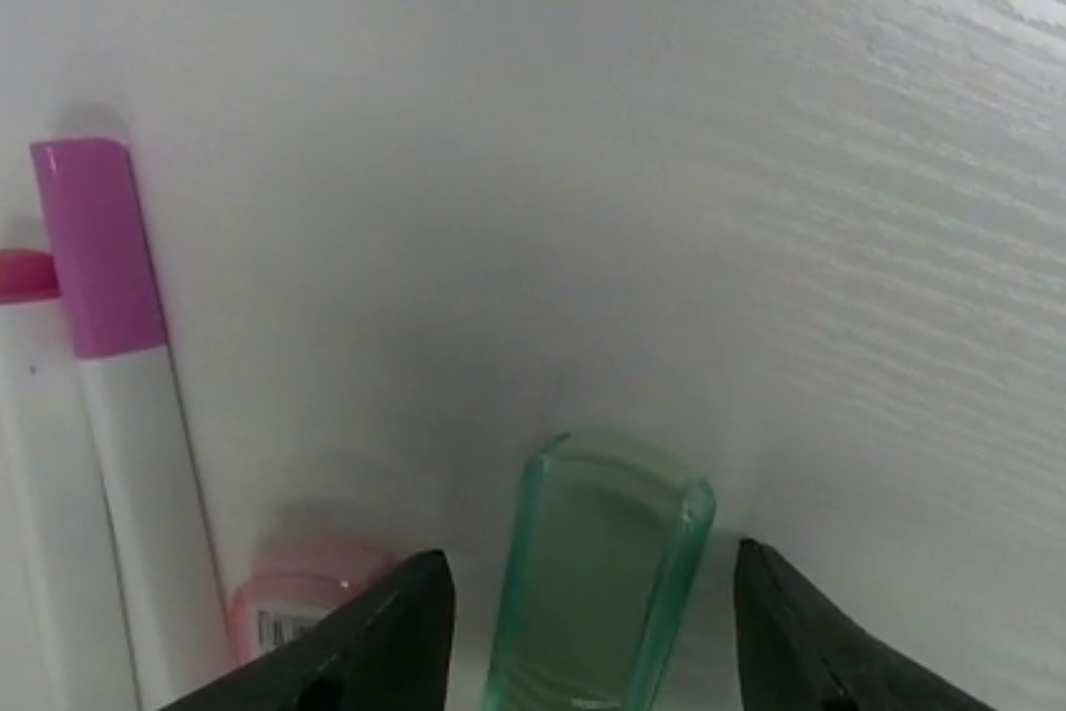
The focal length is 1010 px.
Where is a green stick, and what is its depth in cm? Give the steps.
Location: (569, 691)
Edges: (491, 659), (648, 710)
Size in the image = √((648 - 491)² + (710 - 659)²) = 165 px
Physical size ≈ 2.5 cm
Depth = focal length × physical size / size in the image = 1010 × 2.5 / 165 = 15.3 cm
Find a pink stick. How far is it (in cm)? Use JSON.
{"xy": [305, 577], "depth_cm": 15.0}
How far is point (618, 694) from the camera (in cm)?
15.2
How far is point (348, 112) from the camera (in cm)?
13.8
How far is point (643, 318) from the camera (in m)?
0.141
